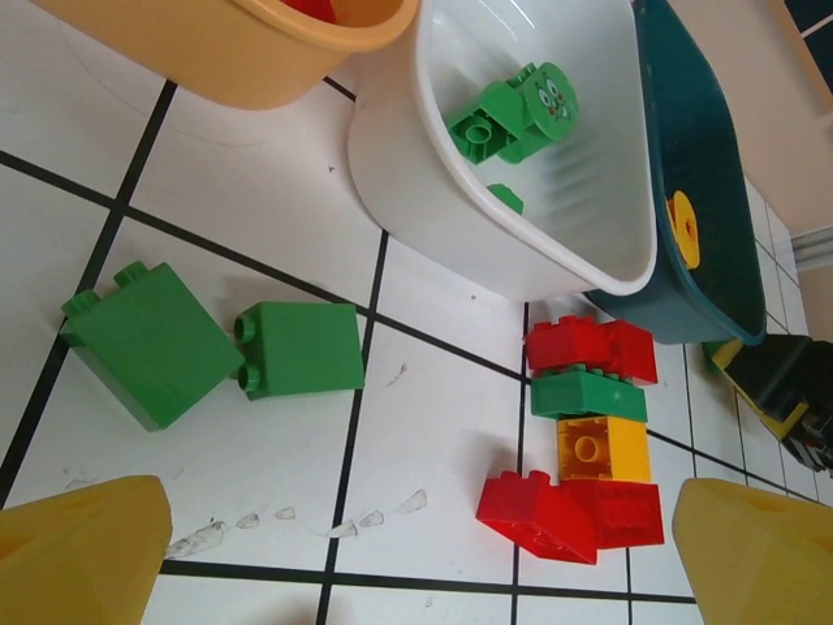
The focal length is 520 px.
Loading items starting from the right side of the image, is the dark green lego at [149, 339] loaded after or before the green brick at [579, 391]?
after

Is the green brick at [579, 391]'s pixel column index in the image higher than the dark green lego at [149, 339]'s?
yes

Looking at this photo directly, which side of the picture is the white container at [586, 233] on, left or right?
right

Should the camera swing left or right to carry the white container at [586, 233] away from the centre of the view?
left

